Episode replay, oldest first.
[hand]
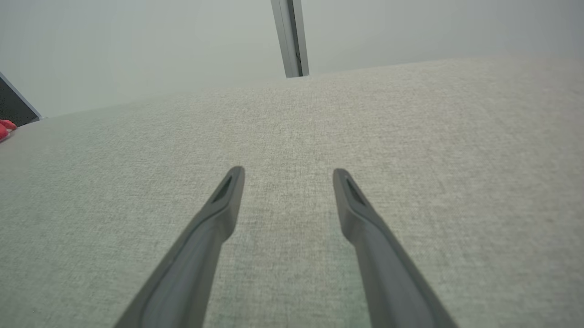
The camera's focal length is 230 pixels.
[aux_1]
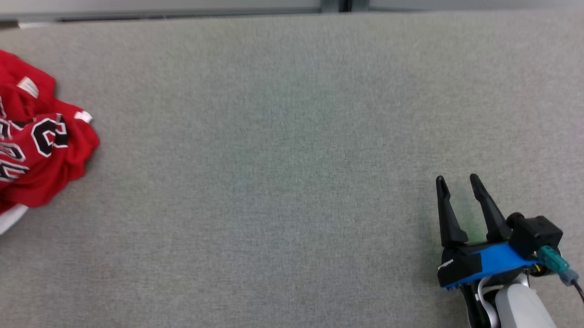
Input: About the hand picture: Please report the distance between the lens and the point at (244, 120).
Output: 22.3 cm.
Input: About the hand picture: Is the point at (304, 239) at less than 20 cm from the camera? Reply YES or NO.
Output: YES.
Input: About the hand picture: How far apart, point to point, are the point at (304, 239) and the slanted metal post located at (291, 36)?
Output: 55.5 cm.
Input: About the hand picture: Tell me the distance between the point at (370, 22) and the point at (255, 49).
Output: 27.8 cm.
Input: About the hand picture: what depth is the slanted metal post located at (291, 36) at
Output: 54.8 cm.
